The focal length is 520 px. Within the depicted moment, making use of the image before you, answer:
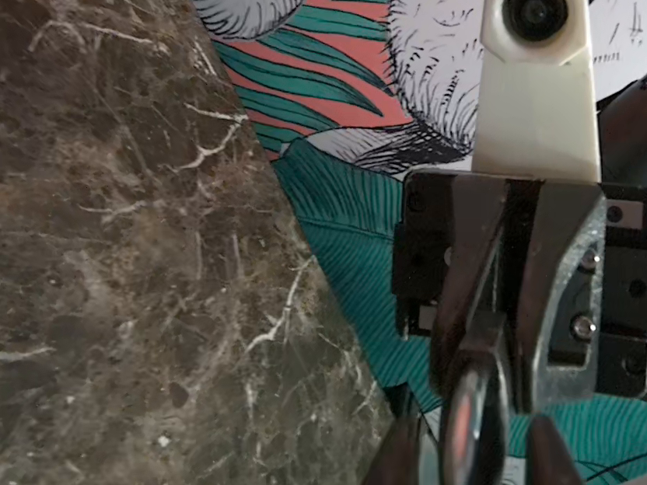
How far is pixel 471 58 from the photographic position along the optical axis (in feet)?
2.089

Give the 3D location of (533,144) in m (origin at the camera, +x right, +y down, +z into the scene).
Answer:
(0.078, -0.034, 0.181)

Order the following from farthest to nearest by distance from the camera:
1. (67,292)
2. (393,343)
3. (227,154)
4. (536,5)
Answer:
(393,343) → (227,154) → (67,292) → (536,5)

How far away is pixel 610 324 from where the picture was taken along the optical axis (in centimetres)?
17.3

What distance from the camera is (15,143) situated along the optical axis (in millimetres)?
369

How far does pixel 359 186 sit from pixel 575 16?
0.584m

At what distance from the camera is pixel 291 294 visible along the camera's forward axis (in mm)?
593

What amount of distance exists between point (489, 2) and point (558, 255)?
80 mm

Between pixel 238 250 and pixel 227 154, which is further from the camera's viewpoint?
pixel 227 154

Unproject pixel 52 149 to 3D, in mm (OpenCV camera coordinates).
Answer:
(-165, -61, 390)

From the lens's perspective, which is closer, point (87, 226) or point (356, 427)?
point (87, 226)

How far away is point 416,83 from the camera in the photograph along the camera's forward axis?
667 millimetres

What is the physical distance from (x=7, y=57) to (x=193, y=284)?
0.619ft

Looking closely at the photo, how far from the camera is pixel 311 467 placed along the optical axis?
1.689 feet

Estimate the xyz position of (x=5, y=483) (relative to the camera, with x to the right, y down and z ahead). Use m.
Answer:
(-0.133, 0.096, 0.303)

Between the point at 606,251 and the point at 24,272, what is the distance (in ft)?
1.009

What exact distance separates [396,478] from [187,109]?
1.666 feet

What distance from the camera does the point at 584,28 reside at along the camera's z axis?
5.65 inches

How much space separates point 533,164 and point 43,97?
33.9cm

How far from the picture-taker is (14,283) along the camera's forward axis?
33.9cm

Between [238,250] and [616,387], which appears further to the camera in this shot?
[238,250]

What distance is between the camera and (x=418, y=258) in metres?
0.199

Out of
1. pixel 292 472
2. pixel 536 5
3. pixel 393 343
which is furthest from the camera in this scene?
pixel 393 343
